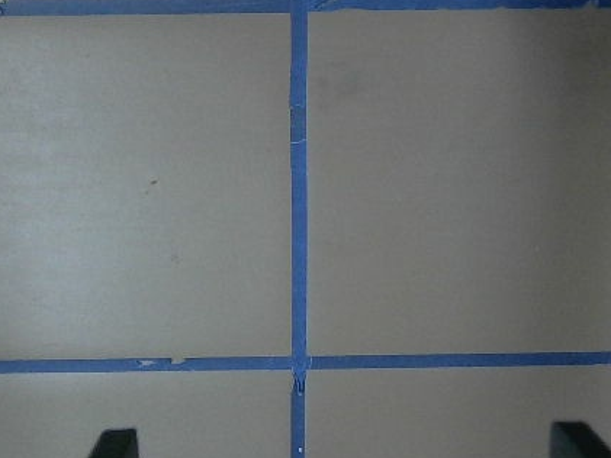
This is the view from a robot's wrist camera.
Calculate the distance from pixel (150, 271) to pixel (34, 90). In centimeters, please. 13.6
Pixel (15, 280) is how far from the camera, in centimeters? 44.5
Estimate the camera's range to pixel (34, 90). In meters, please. 0.408
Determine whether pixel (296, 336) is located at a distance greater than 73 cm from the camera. No
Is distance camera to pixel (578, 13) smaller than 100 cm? Yes
